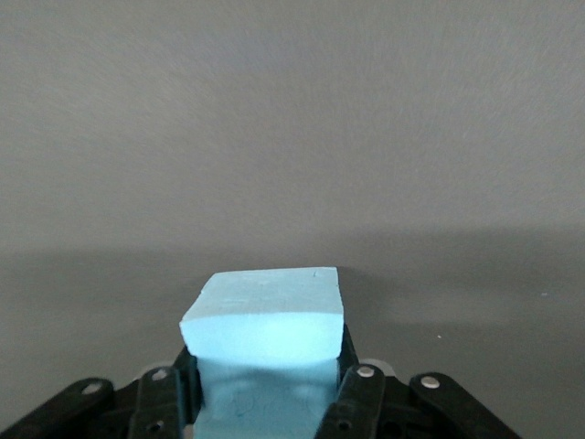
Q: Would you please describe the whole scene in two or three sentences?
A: A light blue block with a slightly uneven top sits between two black gripper jaws at the bottom of the view. Silver-coloured screw heads are visible on the black parts. Behind them is a plain grey background with a soft, darker shaded area across its lower part.
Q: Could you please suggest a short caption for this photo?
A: Light blue block in a black gripper
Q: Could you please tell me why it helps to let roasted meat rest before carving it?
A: Resting helps the meat hold on to more of its juices when it is cut.
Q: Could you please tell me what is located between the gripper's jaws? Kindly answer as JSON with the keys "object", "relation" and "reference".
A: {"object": "light blue block", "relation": "between", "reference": "black gripper jaws"}
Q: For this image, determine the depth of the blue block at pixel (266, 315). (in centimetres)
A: Around 12.7 cm
